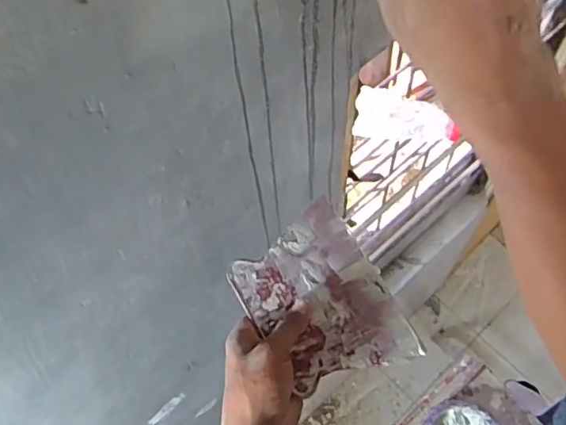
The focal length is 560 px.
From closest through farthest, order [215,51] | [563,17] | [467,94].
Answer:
[467,94], [215,51], [563,17]

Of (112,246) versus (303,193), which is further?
(303,193)

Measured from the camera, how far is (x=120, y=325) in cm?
51.8

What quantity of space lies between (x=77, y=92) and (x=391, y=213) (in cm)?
128.8

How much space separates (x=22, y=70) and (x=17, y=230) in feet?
0.366

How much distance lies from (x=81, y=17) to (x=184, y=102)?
104 mm

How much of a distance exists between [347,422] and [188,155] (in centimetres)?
199.7

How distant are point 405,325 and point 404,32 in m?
0.307

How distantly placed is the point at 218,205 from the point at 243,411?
0.568ft

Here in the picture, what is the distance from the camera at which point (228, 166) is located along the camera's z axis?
46.1 centimetres

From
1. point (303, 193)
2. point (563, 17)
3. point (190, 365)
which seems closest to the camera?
point (303, 193)

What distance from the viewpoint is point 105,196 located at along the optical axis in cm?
37.3

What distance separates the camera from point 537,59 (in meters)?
0.264

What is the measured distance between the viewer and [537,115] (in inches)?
10.43

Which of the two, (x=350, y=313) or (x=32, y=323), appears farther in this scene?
(x=350, y=313)

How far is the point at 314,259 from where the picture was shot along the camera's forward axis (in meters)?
0.528

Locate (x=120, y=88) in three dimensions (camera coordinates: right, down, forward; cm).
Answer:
(-9.1, -7.0, 31.6)

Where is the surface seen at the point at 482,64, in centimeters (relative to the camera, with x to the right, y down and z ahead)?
(9.0, -6.7, 25.3)

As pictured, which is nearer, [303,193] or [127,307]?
[127,307]

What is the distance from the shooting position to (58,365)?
48.7 cm

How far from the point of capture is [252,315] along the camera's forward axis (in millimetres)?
507

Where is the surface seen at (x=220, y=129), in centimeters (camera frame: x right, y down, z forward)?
(-4.6, -6.1, 41.5)

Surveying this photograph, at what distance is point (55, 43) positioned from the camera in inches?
10.52
